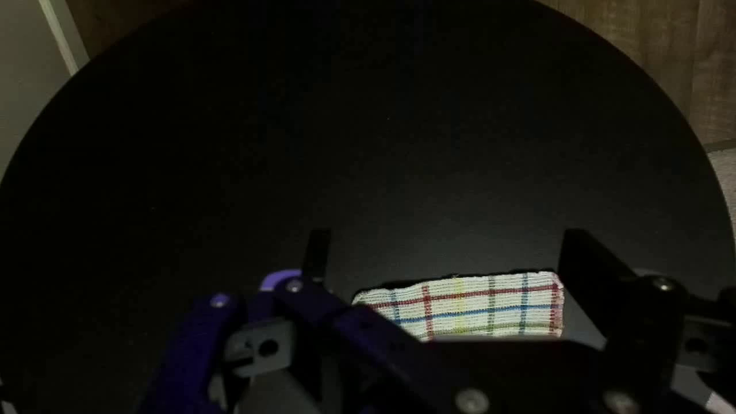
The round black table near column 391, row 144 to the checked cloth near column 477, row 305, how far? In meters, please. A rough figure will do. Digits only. 0.25
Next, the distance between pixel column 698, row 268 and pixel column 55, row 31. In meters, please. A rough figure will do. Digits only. 1.47
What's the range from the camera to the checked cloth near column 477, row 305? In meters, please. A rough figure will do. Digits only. 0.57
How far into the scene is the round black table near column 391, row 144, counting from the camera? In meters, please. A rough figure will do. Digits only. 0.50
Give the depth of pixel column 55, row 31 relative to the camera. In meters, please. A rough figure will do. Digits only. 1.11
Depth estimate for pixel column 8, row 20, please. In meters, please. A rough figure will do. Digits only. 0.96
